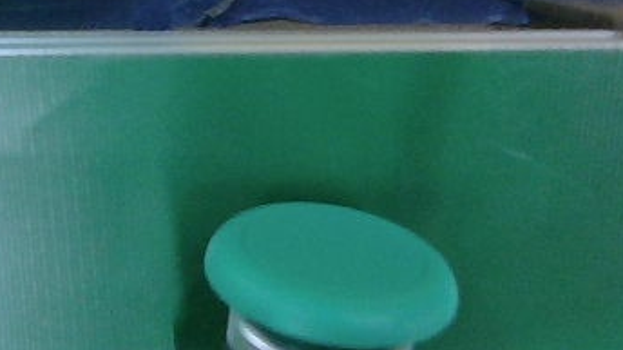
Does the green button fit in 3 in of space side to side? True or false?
true
